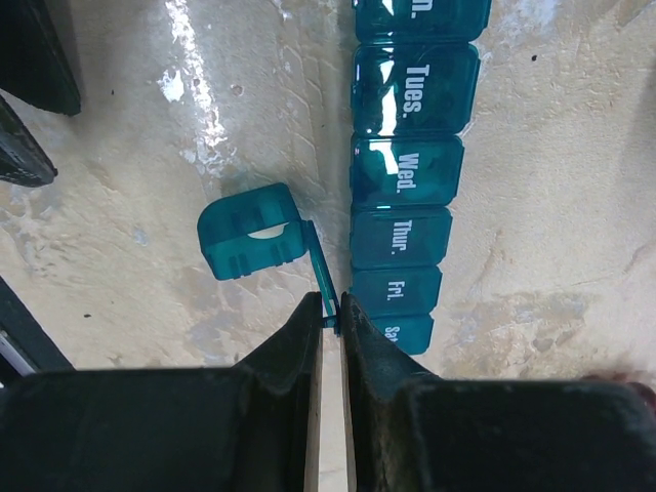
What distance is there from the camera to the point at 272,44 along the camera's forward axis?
137 millimetres

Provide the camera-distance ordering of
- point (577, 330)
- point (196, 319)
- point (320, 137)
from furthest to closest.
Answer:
point (577, 330), point (196, 319), point (320, 137)

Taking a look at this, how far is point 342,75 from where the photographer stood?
14.5 centimetres

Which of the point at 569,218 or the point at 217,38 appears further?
the point at 569,218

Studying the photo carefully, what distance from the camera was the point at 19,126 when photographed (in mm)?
104

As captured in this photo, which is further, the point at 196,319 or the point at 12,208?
the point at 196,319

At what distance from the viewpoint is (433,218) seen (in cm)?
15.7

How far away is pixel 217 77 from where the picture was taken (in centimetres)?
14.2

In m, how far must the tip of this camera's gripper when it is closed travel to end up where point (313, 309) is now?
0.027

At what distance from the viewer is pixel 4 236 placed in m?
0.174

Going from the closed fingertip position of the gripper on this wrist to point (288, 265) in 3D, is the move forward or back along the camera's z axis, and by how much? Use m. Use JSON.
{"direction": "forward", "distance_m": 0.045}

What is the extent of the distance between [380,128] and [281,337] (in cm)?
7.7

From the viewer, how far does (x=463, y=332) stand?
0.233 m

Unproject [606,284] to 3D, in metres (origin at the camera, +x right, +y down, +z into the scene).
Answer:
(0.148, 0.018, 0.218)

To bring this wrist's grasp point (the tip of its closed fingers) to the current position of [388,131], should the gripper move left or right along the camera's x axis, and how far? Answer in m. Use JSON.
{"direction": "right", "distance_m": 0.019}

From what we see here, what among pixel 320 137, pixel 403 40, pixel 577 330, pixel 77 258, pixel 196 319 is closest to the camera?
pixel 403 40

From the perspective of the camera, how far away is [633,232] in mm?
198

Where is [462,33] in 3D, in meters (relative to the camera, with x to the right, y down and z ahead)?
(0.038, -0.065, 0.119)

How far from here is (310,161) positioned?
164 millimetres

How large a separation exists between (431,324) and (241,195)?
0.105 metres

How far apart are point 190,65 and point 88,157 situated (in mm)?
56

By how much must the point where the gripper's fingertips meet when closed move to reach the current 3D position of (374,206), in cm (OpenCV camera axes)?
(1.6, -3.5, 0.2)

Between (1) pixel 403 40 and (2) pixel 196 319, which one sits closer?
(1) pixel 403 40

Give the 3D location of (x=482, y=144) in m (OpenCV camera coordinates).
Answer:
(0.060, -0.044, 0.165)

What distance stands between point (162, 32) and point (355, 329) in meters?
0.116

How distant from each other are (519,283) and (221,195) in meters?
0.156

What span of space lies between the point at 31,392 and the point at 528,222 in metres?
0.196
